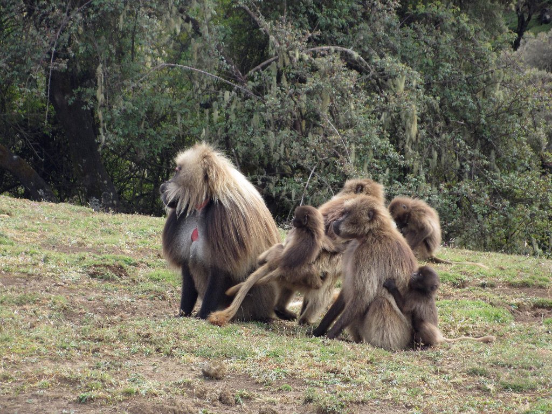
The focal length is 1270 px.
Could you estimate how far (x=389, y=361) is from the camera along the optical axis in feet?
33.1

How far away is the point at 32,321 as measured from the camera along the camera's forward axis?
10359 millimetres

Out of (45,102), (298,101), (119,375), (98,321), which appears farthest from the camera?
(45,102)

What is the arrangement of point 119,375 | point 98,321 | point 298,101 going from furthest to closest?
point 298,101, point 98,321, point 119,375

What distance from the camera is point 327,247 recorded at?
1232 centimetres

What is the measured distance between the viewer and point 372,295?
1130cm

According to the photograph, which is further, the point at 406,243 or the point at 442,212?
the point at 442,212

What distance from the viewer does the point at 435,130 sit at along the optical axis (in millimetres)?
28922

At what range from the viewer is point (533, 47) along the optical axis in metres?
42.2

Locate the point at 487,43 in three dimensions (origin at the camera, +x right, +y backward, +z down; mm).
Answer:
(5005, -30062, -3870)

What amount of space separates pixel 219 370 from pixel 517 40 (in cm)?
4036

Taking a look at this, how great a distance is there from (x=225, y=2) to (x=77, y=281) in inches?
704

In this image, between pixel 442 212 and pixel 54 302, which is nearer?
pixel 54 302

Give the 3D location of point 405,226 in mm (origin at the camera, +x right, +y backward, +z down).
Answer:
(1706, -16797, 260)

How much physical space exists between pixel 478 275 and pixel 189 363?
346 inches

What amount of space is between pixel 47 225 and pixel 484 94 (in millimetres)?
15333

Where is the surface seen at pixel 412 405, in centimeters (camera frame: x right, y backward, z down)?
(89, -831, 130)

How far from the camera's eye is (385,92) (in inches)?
1038

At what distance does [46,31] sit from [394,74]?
7.18 m

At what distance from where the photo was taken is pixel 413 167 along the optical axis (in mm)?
27109

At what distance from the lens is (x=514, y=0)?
1390 inches

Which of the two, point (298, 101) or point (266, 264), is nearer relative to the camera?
point (266, 264)

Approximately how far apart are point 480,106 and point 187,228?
60.9 ft
